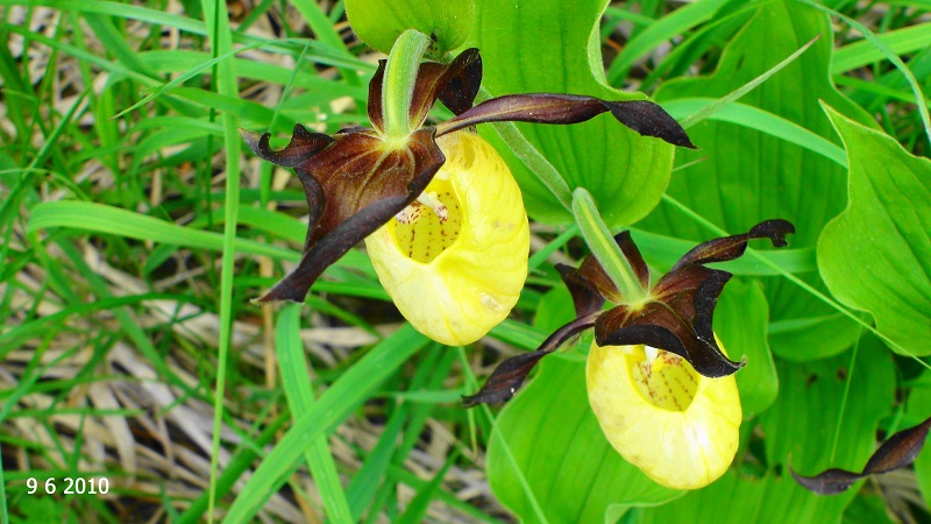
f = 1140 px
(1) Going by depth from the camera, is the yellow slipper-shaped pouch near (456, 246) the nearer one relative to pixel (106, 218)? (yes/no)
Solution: yes
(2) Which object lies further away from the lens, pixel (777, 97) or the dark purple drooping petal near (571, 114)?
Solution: pixel (777, 97)
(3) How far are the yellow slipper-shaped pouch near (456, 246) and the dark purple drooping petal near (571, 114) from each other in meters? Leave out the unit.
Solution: 0.031
